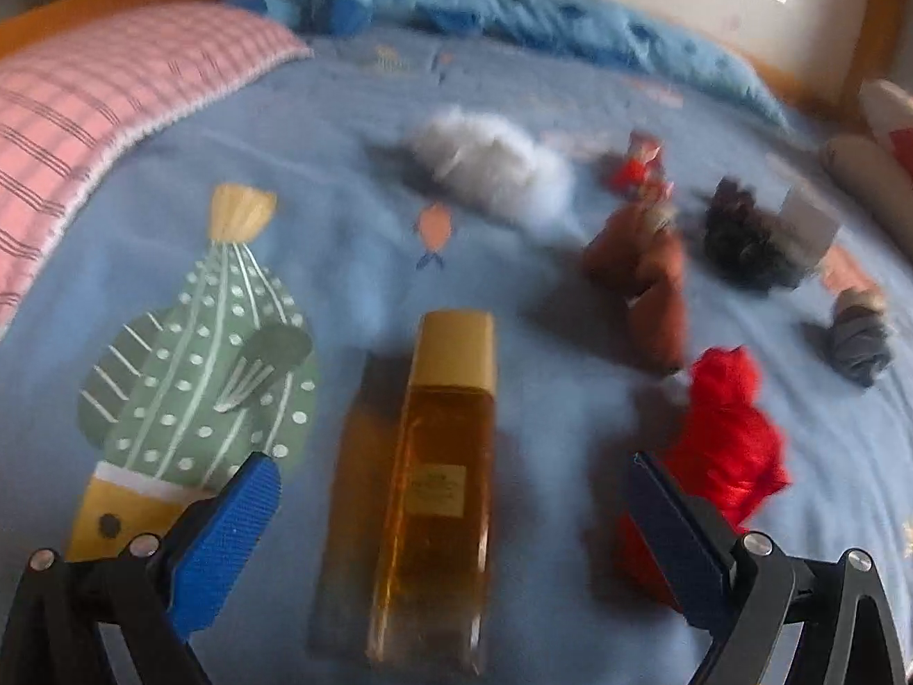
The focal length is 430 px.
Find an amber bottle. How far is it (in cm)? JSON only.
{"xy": [433, 484], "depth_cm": 11.0}
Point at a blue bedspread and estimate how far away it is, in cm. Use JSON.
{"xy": [554, 672], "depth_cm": 9.2}
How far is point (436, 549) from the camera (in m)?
0.10
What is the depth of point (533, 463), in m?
0.14
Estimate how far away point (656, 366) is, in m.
0.17
